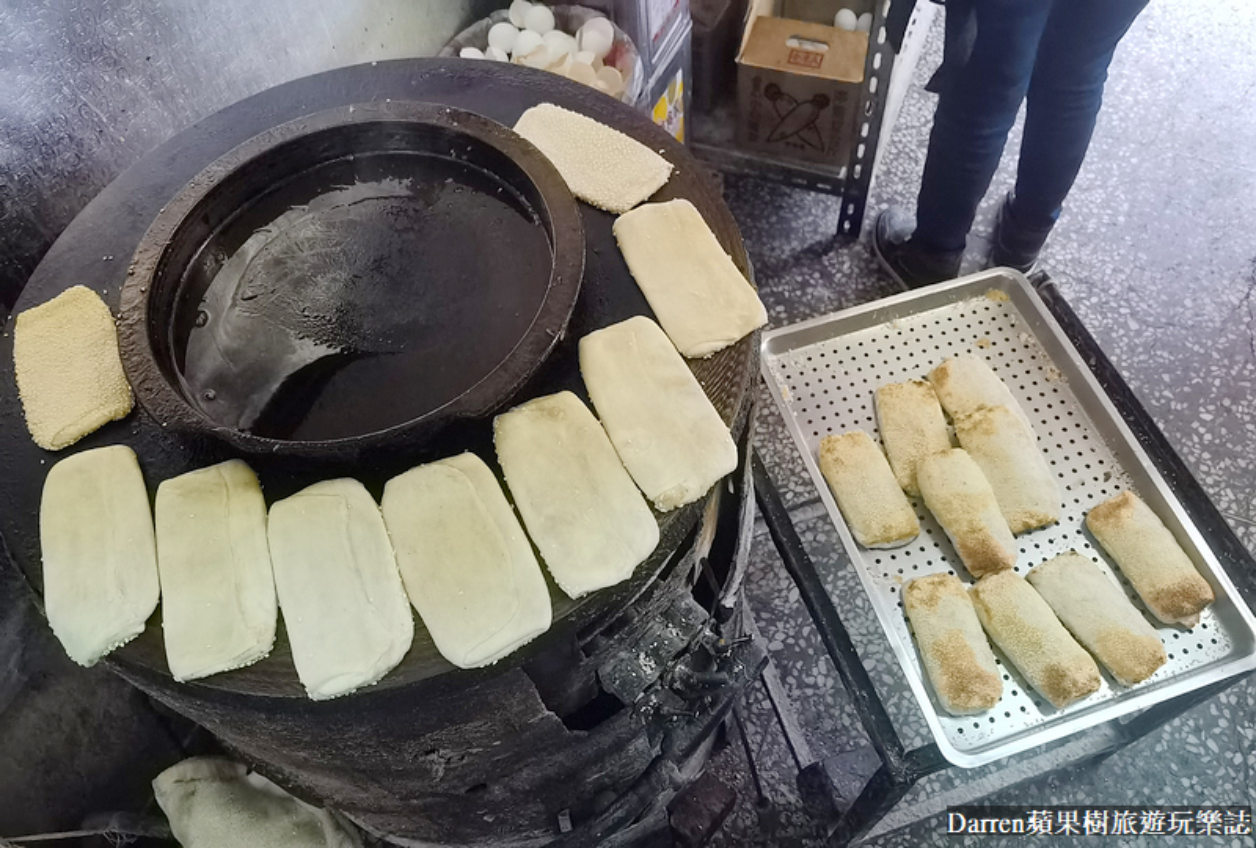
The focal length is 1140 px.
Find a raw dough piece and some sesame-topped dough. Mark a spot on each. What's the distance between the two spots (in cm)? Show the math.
Raw dough piece: pixel (214, 570), depth ≈ 77.7 cm
Sesame-topped dough: pixel (595, 157), depth ≈ 94.4 cm
Offset in the image plane ≈ 41.0 cm
Depth offset = 94.4 − 77.7 = 16.7 cm
Straight-line distance = √(offset in the image plane² + depth offset²) = √(41.0² + 16.7²) = 44.3 cm
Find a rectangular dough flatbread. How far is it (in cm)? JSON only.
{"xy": [98, 551], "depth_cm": 78.3}
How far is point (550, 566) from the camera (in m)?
0.78
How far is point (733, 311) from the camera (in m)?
0.88
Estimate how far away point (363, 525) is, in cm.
78.6
